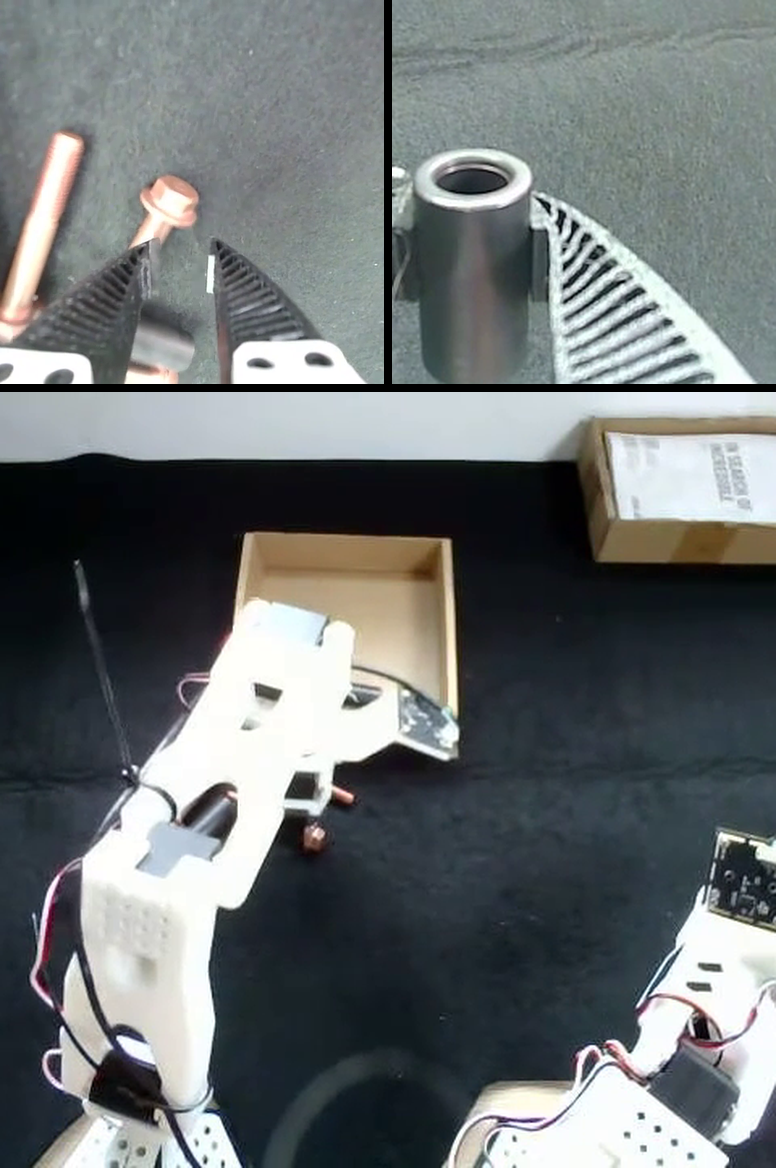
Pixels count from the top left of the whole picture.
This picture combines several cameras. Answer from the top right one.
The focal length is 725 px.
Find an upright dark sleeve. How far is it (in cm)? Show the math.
Position in the image: (472, 274)
Opposite edges: (413, 267), (531, 269)
Size in the image = sqrt((531 - 413)**2 + (269 - 267)**2) = 118 px
True size ~ 2.0 cm
Distance from the camera = focal length * true size / size in the image = 725 * 2.0 / 118 = 12.3 cm
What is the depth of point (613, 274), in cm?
10.7
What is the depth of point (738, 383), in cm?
8.5
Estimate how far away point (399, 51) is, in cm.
29.9
